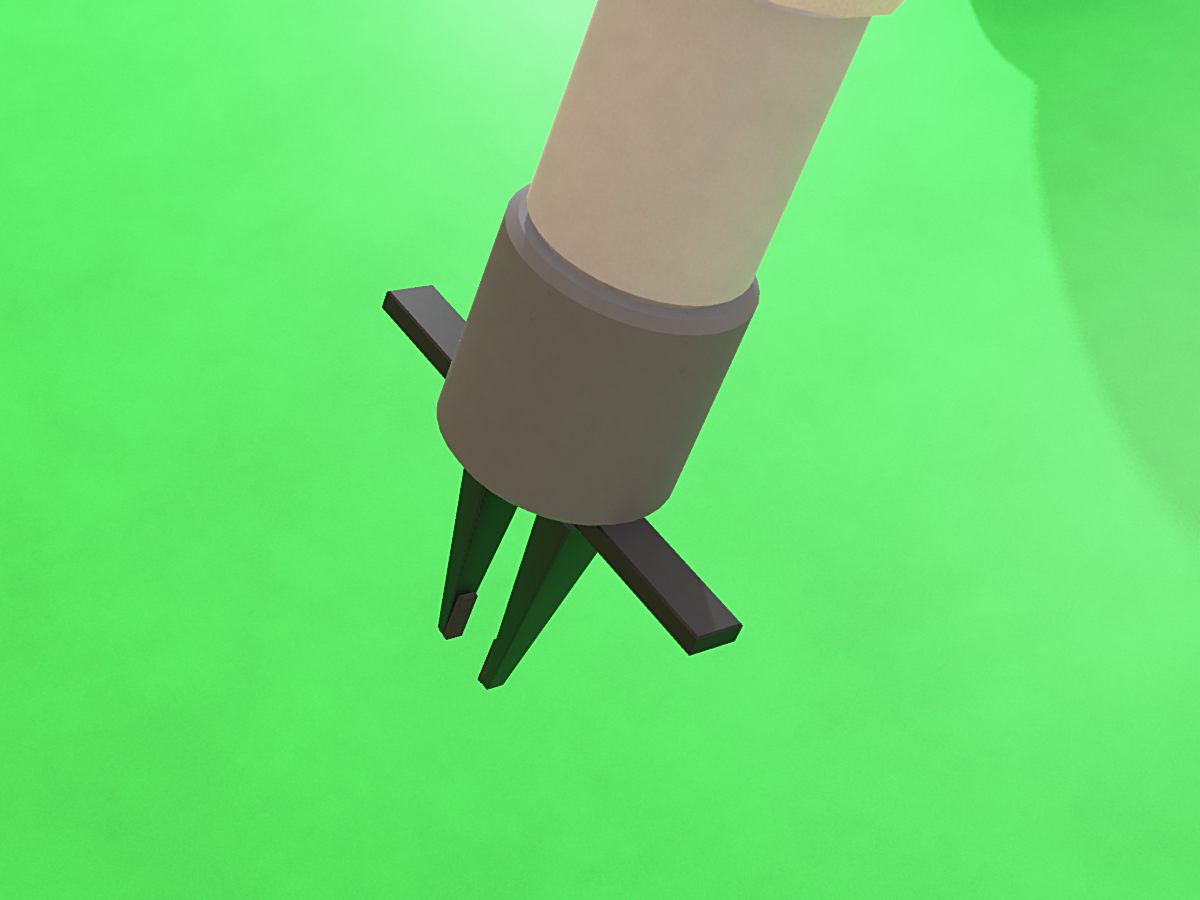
Prompt: Give me the range from the camera to the spot at pixel (792,81).
[A] 31.8 inches
[B] 65.8 inches
[C] 15.3 inches
Response: C

Prompt: Give me the range from the camera to the spot at pixel (424,586).
[A] 27.1 inches
[B] 43.7 inches
Response: A

Prompt: Give me the range from the camera to the spot at pixel (521,519).
[A] 39.0 inches
[B] 27.8 inches
[C] 19.8 inches
[D] 14.1 inches
Response: B

